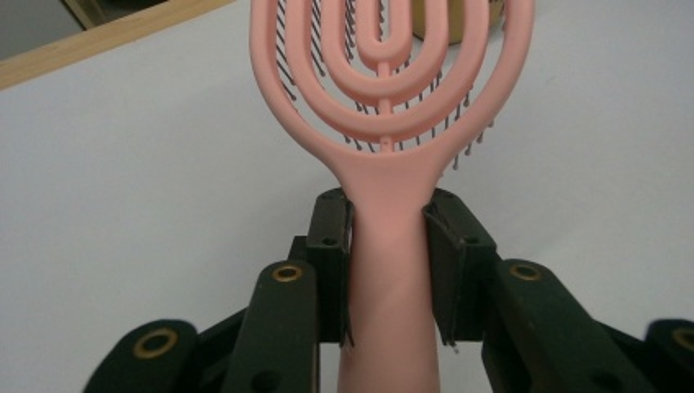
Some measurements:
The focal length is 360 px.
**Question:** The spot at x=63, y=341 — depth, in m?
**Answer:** 0.170 m

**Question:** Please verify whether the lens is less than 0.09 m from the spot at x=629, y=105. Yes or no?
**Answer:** no

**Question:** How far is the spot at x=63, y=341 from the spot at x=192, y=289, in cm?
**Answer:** 6.4 cm

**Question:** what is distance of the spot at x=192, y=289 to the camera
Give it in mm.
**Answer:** 180 mm

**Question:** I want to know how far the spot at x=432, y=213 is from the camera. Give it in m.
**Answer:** 0.085 m

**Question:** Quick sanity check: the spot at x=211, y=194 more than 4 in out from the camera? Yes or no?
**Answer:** yes

